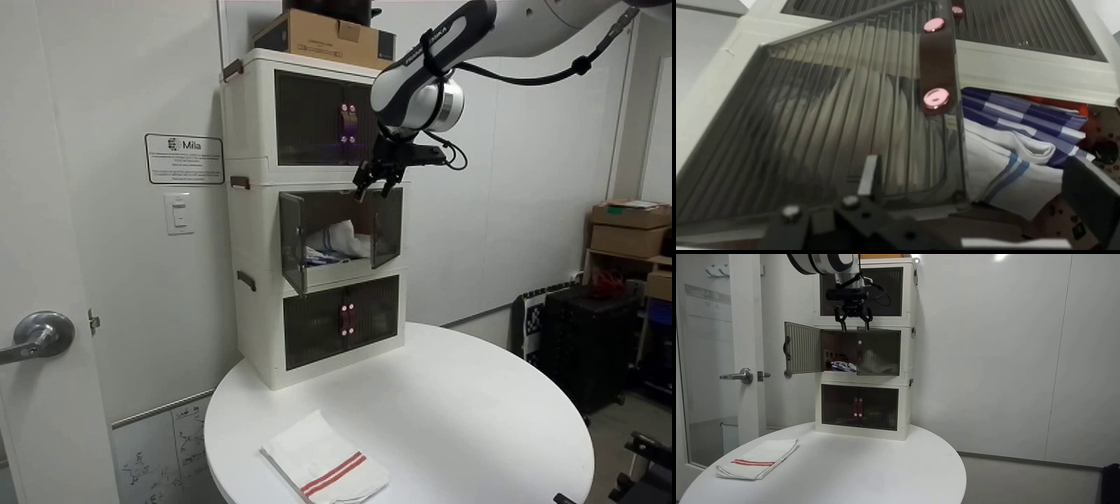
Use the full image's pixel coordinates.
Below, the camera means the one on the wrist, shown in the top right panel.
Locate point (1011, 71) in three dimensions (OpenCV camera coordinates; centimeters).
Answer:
(12.5, -5.8, 35.8)

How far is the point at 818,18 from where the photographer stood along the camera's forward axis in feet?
1.311

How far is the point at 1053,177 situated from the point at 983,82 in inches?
5.59

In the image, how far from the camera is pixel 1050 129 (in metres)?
0.346

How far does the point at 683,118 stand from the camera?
0.882 ft

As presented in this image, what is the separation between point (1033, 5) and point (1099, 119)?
213mm

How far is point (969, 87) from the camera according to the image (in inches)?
13.67

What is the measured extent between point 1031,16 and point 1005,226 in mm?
310

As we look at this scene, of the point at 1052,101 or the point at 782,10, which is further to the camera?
the point at 782,10

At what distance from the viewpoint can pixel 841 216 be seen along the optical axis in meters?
0.111

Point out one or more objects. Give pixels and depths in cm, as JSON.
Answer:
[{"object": "blue-and-white checked towel", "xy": [1020, 114], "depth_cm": 35.3}]

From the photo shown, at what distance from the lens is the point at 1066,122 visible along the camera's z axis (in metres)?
0.338

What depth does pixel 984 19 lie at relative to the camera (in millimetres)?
440

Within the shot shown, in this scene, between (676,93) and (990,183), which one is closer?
(990,183)

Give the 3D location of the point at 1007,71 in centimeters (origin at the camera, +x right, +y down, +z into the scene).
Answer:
(11.9, -5.8, 35.7)

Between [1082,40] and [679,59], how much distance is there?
782mm

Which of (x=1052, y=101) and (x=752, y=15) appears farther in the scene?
(x=752, y=15)

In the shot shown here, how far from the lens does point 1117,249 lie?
85 millimetres
